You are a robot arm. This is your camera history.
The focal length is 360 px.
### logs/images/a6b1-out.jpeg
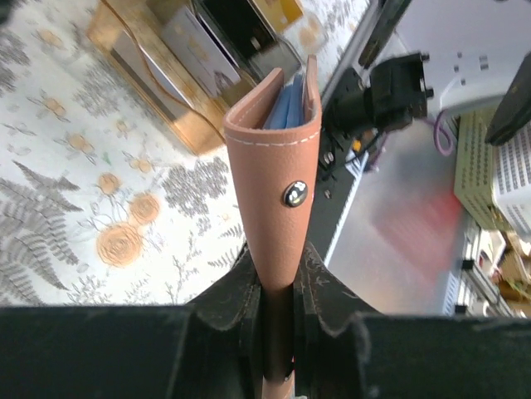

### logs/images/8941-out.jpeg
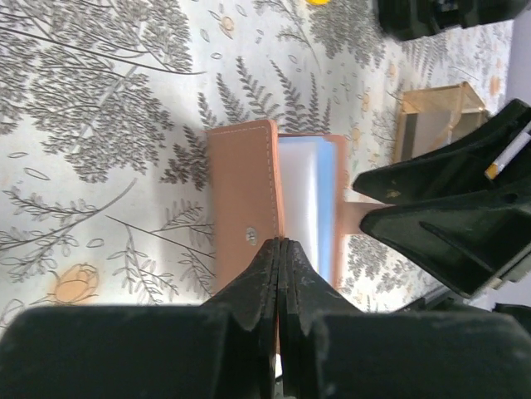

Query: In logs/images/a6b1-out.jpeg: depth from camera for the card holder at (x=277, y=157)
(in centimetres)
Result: About 7.9 cm.
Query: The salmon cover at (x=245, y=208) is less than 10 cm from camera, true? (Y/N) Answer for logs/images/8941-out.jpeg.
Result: N.
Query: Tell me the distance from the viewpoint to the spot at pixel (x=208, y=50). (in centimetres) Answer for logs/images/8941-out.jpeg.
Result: About 20.2 cm.
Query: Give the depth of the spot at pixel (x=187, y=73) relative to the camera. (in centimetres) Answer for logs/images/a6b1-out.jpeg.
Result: About 40.2 cm.
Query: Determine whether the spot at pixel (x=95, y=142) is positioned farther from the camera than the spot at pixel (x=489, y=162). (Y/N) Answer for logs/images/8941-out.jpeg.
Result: N.
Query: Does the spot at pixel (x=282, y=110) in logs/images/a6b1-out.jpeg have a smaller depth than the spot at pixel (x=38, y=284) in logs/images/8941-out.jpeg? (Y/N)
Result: Y.
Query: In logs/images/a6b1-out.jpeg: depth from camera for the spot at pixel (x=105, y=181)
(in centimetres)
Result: About 33.4 cm.
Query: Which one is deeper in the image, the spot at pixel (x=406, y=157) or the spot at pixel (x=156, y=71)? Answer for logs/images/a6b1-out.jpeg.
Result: The spot at pixel (x=406, y=157).
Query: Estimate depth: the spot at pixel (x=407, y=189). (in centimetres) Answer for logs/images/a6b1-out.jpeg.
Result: About 66.3 cm.
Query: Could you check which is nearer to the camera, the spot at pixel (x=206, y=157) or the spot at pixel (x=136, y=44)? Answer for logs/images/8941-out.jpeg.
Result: The spot at pixel (x=136, y=44).
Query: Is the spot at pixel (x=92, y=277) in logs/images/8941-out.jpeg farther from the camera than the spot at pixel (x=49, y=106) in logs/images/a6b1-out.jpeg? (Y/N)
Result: N.
